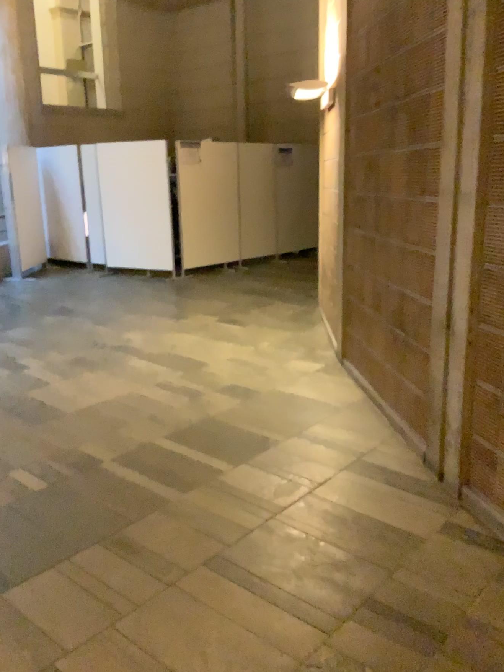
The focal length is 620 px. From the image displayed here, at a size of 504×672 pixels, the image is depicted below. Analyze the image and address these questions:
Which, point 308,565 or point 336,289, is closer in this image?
point 308,565

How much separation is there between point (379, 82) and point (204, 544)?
283 centimetres

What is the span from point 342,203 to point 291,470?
238 centimetres

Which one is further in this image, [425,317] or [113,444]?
[113,444]

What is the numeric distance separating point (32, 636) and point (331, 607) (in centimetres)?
101

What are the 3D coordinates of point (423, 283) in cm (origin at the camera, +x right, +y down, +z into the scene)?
(88, -27, 314)

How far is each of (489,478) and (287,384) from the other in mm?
1903

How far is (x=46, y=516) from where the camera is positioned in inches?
109

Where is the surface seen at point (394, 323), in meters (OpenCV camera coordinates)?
(0.84, -0.07, 3.64)

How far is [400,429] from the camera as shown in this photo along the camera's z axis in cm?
357

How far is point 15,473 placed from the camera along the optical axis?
3.16 metres

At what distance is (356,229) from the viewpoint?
4357mm

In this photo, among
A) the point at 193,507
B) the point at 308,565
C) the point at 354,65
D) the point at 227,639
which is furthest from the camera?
the point at 354,65

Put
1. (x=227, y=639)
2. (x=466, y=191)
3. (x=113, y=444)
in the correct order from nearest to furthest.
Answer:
(x=227, y=639)
(x=466, y=191)
(x=113, y=444)

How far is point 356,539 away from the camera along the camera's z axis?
255 cm

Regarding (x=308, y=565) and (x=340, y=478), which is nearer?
(x=308, y=565)

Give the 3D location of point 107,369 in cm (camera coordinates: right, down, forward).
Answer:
(-110, 26, 469)

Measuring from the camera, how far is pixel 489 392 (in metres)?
2.60

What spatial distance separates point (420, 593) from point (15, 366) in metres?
3.64

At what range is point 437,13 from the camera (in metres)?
2.73

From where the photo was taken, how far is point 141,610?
2.16 m

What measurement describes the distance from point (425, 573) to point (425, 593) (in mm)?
115

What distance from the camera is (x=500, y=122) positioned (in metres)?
2.35
